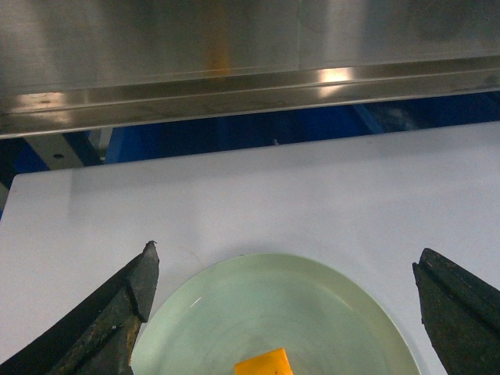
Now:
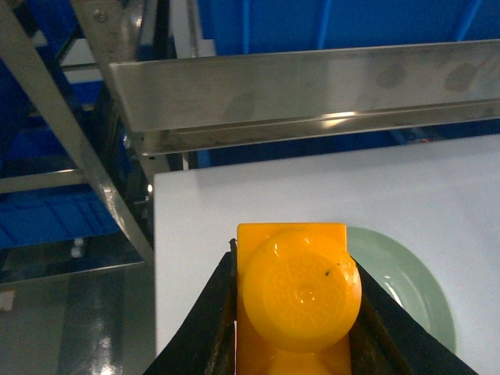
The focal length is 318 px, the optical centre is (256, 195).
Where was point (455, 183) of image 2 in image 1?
[442, 187]
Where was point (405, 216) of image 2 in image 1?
[365, 233]
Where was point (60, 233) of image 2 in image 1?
out of view
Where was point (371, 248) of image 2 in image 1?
[307, 283]
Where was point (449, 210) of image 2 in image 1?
[432, 225]
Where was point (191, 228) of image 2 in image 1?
[45, 249]
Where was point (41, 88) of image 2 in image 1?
out of view
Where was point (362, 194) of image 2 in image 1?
[305, 202]
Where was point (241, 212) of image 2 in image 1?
[124, 225]
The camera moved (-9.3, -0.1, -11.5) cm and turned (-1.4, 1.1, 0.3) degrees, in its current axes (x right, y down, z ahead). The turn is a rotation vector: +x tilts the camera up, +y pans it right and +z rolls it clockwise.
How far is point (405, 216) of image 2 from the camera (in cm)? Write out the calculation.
Match in image 1: (365, 233)
Lens distortion: small
Corrected for the turn = (365, 233) rotated by (1.4, -1.1, -0.3) degrees = (358, 224)
Disparity in x = 358 − 405 = -47 px
Pixels from centre = 358 − 256 = 102 px
Depth = (focal length × move right − pixels from centre × move ahead) ÷ disparity = (318 × (-9.3) − 102 × (-11.5)) ÷ (-47) = (-2957.4 − (-1173)) ÷ (-47) = -1784.4 ÷ (-47) = 38.0 cm
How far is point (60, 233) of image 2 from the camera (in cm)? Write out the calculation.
Match in image 1: out of view, so can't triangulate
Estimated depth ≈ 81.3 cm
